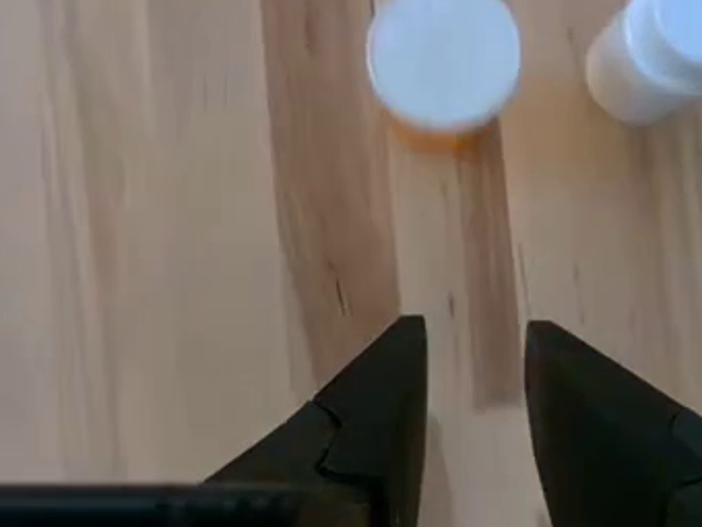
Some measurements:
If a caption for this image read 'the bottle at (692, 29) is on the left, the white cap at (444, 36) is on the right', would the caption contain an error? yes
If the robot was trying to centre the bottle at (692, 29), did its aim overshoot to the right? no
